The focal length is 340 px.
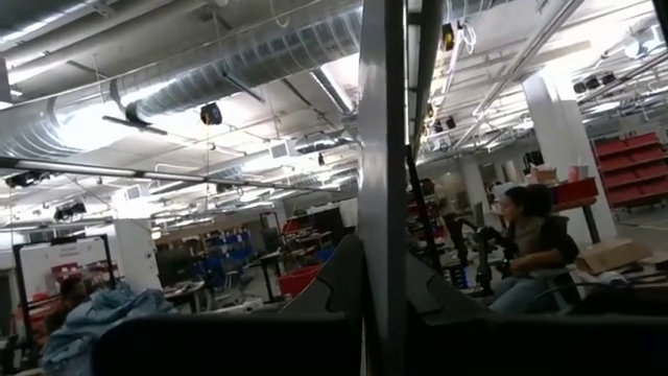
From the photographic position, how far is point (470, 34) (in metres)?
3.450

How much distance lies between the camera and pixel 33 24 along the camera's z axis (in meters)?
1.847

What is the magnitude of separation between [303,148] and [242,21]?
2.841m

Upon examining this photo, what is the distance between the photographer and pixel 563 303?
7.121ft

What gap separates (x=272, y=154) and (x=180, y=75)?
2.738 metres

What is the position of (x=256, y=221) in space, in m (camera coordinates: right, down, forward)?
(-1.239, 0.482, 5.251)

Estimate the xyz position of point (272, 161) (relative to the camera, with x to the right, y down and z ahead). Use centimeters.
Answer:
(-100.0, -46.6, 536.3)

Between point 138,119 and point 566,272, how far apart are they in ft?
11.687

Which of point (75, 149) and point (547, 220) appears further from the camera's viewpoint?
point (75, 149)

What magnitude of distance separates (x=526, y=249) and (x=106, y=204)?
542.0 cm

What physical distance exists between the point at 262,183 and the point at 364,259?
17.692 ft

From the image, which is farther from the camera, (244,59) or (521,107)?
(521,107)

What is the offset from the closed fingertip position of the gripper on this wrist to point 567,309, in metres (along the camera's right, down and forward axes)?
(1.488, 0.751, 2.058)

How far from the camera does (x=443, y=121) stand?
5.393 m

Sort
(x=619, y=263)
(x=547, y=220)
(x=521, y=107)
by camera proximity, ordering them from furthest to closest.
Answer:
(x=521, y=107) > (x=619, y=263) > (x=547, y=220)

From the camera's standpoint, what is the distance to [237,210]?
17.470ft

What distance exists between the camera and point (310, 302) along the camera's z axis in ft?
0.206

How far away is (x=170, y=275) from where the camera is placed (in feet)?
14.788

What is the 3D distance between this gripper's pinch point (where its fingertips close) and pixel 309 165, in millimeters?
5380

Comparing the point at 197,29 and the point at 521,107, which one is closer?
the point at 197,29

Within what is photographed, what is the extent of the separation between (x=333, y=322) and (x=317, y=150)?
5456mm

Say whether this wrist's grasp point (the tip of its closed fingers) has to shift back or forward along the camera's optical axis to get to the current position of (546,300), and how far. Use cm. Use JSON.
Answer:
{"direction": "forward", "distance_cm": 207.4}

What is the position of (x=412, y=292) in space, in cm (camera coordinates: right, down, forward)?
(1.5, 2.0, 6.6)

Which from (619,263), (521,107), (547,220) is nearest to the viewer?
(547,220)

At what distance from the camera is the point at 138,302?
1703 mm

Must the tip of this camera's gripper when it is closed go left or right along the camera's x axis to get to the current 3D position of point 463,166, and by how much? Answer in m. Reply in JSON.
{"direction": "right", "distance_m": 1.957}

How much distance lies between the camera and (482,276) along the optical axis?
84.01 inches
